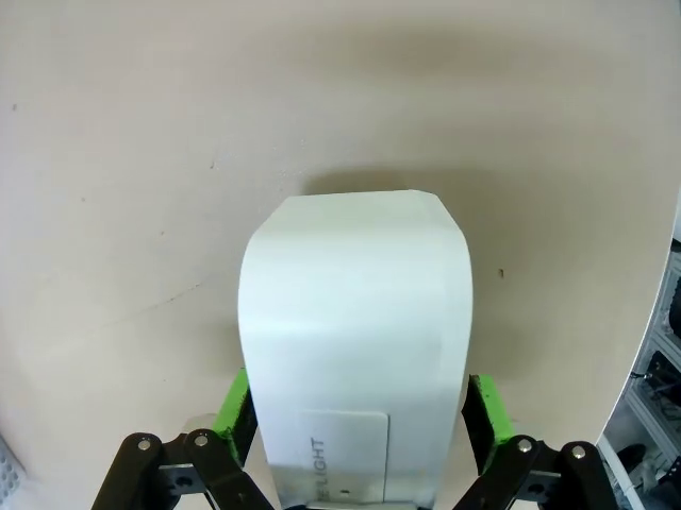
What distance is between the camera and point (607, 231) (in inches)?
5.17

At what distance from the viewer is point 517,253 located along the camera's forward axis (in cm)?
13.6

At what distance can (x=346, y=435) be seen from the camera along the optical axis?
84 mm

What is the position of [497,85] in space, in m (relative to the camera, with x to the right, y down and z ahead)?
(0.053, -0.060, 0.114)

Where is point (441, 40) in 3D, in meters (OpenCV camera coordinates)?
(0.033, -0.073, 0.109)

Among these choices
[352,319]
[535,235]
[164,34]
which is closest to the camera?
[352,319]

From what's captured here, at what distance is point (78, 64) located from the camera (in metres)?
0.110

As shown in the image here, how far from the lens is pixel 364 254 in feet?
0.252

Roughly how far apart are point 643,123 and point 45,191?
252 millimetres

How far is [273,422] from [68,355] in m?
0.148

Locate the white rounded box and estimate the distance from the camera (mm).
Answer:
(356, 319), 75 mm

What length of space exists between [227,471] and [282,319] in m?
0.043

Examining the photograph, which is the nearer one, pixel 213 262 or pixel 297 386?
pixel 297 386

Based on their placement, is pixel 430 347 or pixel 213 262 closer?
pixel 430 347

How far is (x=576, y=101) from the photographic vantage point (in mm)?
114

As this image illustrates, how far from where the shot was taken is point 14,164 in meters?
0.124

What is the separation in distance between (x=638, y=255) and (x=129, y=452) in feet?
0.665

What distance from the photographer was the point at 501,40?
0.354 feet
